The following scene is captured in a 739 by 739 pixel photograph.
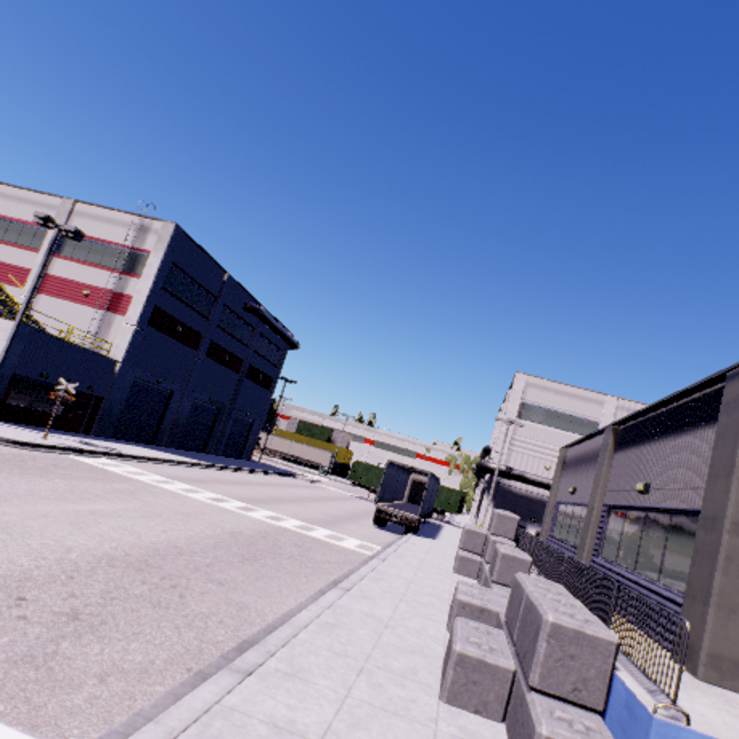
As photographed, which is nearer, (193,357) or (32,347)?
(32,347)

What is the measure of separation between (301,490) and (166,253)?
65.3 ft

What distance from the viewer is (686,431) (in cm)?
1035

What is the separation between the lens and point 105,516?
46.9 feet

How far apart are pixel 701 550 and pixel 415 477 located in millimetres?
37381

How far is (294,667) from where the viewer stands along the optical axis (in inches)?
285

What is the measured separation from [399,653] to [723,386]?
778 centimetres

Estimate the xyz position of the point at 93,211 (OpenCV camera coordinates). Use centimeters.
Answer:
(-1904, -1089, 3774)

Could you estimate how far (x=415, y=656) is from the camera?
29.7 ft

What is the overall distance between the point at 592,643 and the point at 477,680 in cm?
195

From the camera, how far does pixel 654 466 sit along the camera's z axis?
458 inches

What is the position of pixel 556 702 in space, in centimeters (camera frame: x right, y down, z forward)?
(239, 426, 622)

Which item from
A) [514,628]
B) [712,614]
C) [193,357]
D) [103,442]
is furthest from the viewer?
[193,357]

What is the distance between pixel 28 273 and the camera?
123 ft

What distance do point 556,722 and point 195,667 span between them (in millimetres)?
4756

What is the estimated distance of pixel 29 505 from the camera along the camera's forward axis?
1328 cm

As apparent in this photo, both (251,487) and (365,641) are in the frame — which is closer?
(365,641)

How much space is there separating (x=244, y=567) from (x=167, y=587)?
317 centimetres

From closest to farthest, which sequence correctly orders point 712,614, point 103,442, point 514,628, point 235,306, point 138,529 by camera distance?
point 712,614 → point 514,628 → point 138,529 → point 103,442 → point 235,306

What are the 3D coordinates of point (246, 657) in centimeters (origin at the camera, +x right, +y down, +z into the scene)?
(-168, 402, 709)

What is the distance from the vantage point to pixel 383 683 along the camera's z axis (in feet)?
24.6

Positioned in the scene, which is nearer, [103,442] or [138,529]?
[138,529]

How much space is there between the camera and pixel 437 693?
7.67 meters
